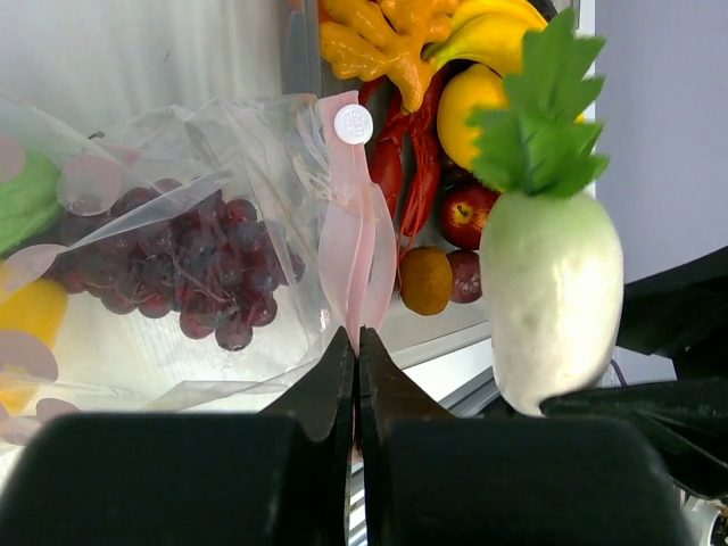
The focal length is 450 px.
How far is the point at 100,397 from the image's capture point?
0.309 metres

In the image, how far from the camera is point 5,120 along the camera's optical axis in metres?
0.259

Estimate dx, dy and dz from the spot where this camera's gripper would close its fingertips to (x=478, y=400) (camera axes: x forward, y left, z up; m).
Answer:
(0.447, -0.154, -0.148)

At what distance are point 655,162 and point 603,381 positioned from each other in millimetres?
665

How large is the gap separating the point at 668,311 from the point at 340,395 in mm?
198

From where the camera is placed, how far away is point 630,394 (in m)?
0.181

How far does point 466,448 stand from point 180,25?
0.363 meters

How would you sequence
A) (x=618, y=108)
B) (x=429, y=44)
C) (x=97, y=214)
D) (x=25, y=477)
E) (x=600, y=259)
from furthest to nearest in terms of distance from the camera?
(x=618, y=108) > (x=429, y=44) > (x=97, y=214) > (x=600, y=259) > (x=25, y=477)

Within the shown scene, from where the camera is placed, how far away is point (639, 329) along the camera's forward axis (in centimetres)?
22.4

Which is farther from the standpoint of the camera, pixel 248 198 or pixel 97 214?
pixel 248 198

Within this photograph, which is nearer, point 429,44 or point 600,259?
point 600,259

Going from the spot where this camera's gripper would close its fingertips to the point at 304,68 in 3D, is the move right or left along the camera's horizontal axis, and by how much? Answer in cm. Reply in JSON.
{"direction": "left", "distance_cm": 3.7}

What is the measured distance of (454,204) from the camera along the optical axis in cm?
45.1

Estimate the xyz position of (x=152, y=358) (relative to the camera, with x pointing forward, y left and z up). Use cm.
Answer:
(32.8, 15.9, -6.1)

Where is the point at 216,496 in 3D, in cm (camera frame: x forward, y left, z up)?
(2.9, 1.0, -1.5)

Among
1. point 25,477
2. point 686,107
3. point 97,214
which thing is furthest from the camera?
point 686,107

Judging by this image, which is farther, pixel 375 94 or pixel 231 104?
pixel 375 94

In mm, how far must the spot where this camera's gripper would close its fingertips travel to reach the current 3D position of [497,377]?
87

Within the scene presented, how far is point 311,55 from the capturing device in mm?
280

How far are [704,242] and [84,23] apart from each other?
83.2cm

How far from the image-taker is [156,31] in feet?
0.986

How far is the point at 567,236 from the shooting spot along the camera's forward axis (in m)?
0.159

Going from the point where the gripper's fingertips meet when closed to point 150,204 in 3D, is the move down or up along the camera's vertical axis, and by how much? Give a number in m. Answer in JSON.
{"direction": "up", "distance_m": 0.069}

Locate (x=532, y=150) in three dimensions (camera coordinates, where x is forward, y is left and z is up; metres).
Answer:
(0.155, -0.059, 0.044)

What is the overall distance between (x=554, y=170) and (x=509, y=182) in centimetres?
1.8

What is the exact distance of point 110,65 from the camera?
11.29 inches

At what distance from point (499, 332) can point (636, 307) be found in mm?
81
